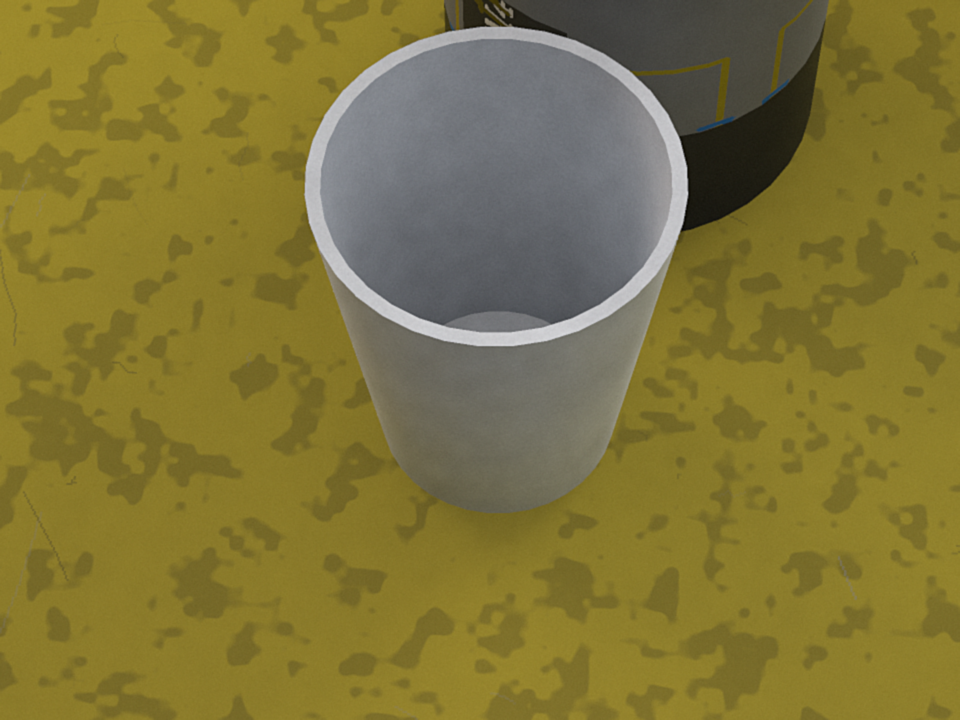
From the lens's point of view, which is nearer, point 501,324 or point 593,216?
point 593,216

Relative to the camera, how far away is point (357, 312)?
0.530 meters

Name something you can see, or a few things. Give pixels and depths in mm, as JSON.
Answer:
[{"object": "cup", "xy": [496, 239], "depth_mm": 601}]

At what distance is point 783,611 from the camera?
588mm

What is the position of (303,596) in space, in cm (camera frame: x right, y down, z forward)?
(-3.8, 5.1, 59.1)

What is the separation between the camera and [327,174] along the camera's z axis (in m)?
0.541

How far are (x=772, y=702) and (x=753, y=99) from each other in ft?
0.433

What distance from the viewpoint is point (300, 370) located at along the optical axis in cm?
61.9

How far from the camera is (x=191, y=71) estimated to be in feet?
2.169

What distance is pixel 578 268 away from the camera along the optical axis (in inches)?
23.56

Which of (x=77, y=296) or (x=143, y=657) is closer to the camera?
(x=143, y=657)

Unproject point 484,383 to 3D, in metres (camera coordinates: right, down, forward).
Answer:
(0.001, 0.005, 0.532)

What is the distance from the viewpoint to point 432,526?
0.599 metres

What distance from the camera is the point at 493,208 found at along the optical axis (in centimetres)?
59.3

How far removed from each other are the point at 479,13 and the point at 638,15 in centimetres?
4.4

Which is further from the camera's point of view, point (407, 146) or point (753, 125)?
point (753, 125)

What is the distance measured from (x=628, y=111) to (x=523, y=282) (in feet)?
0.243
